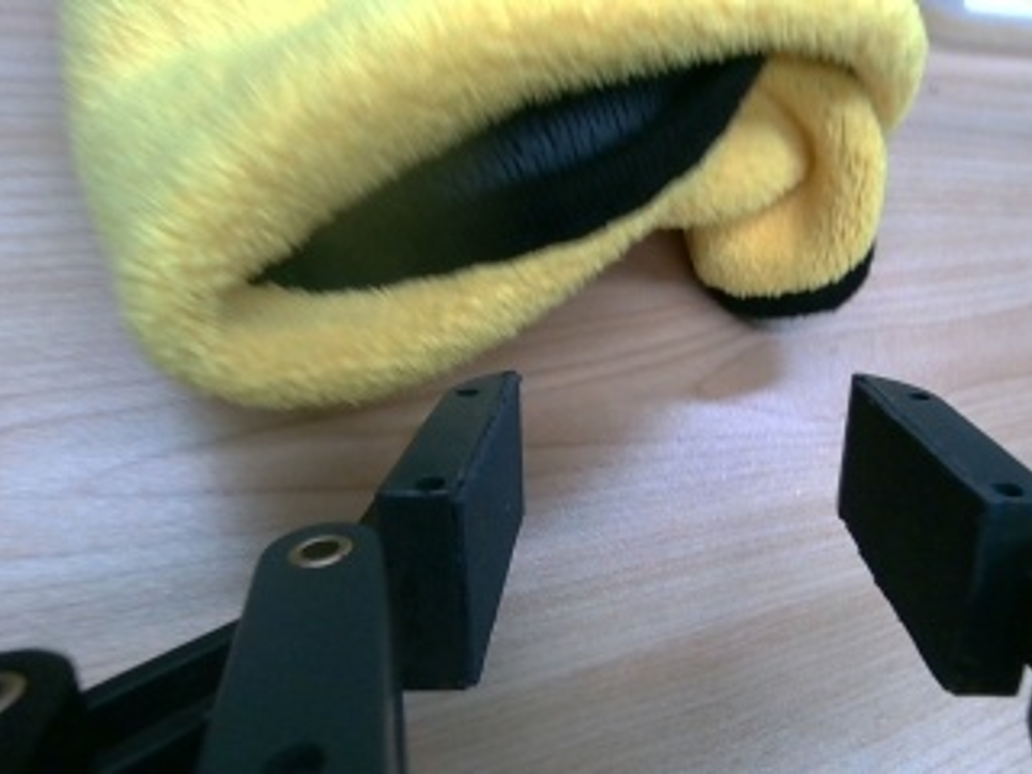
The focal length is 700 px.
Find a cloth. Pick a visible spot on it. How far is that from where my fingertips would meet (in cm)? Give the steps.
Where the fingertips would meet: at (676, 434), depth ≈ 11.4 cm
Cloth: at (466, 166), depth ≈ 9.8 cm
Forward = object depth − fingertip depth = 9.8 − 11.4 = -1.6 cm
Right of the fingertips ≈ -3.1 cm
Down from the fingertips ≈ -3.8 cm
Total distance = √(forward² + right² + down²) = √((-1.6)² + (-3.1)² + (-3.8)²) = 5.2 cm
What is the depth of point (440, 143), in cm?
9.3
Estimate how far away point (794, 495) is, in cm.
14.8
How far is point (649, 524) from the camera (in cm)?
13.5
